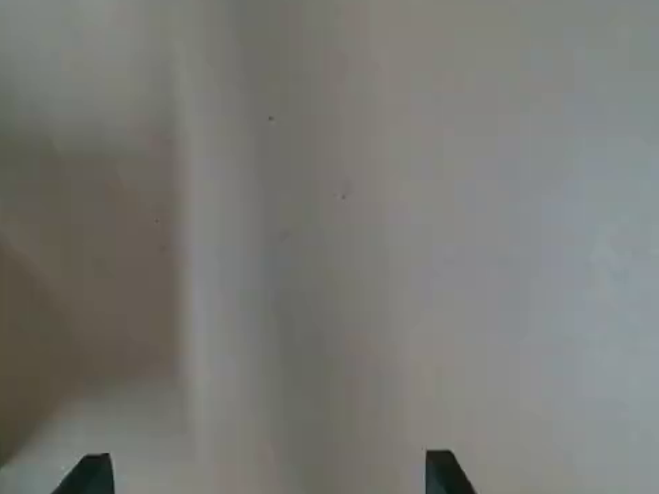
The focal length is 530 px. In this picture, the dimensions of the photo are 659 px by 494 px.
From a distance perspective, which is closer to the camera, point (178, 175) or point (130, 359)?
point (178, 175)

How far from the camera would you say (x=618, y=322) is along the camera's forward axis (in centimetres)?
51.1

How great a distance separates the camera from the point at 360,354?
0.539m

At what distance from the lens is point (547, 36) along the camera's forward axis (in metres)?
0.466

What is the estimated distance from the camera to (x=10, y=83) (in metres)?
0.511

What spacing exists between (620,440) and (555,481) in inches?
3.02

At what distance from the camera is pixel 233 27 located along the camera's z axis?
0.484 m

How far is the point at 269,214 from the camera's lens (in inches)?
20.37

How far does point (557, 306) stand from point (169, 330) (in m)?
0.391

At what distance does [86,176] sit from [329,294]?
272 millimetres

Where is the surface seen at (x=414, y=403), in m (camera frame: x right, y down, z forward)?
(0.087, 0.162, 0.546)

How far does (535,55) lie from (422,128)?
11.2 centimetres

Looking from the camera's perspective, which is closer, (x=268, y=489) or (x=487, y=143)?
(x=487, y=143)

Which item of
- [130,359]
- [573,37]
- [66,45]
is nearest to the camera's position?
[573,37]

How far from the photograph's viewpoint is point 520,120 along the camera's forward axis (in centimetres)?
48.1

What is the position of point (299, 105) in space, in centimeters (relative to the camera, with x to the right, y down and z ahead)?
(-2.8, -13.0, 49.4)

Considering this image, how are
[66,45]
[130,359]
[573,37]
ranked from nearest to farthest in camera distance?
[573,37]
[66,45]
[130,359]

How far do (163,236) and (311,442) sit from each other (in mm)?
271

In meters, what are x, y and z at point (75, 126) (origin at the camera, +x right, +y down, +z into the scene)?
(-0.252, -0.120, 0.515)

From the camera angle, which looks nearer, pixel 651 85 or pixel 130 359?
pixel 651 85

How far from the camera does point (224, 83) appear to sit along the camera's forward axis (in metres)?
0.495

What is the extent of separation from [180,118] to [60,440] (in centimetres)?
40.1

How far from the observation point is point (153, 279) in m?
0.541
